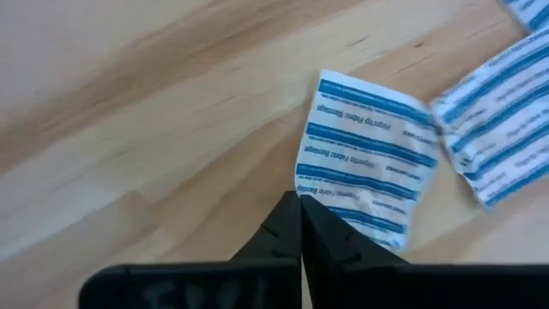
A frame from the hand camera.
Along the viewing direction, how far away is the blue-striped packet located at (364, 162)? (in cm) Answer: 11.1 centimetres
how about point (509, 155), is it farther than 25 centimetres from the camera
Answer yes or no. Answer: no
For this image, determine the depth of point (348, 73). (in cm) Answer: 10.3 centimetres
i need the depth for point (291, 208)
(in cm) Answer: 9.0 centimetres
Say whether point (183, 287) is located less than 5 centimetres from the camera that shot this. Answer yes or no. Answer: yes
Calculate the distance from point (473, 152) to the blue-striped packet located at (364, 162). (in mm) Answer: 48 millimetres
